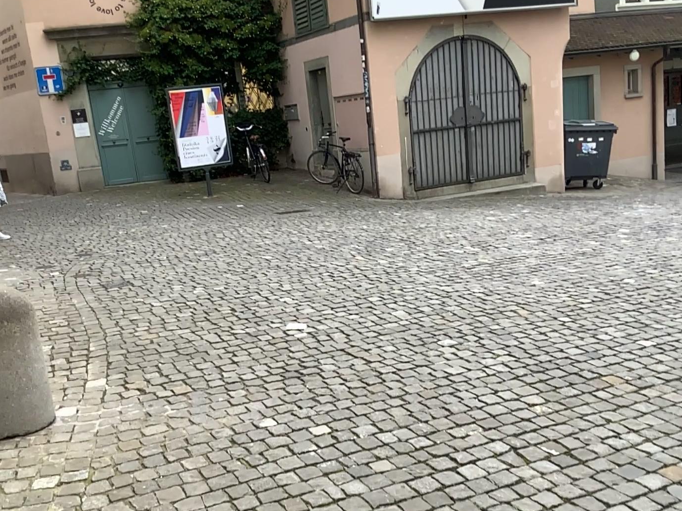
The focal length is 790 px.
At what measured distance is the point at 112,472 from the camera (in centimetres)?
319

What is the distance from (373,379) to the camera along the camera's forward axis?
13.6 ft

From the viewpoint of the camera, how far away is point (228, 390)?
13.4ft

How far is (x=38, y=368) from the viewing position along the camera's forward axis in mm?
3723

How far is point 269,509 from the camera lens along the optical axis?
286 cm

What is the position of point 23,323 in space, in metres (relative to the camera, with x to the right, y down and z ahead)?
(-1.51, 0.32, 3.69)

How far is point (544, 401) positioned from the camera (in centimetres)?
377

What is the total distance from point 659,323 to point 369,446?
2492 mm

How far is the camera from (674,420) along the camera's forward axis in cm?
353

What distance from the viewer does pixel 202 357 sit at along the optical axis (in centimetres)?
464

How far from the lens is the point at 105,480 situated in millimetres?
3133

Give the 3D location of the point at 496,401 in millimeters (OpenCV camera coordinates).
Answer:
(745, 705, 3786)

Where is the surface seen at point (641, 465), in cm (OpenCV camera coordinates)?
(118, 83, 311)
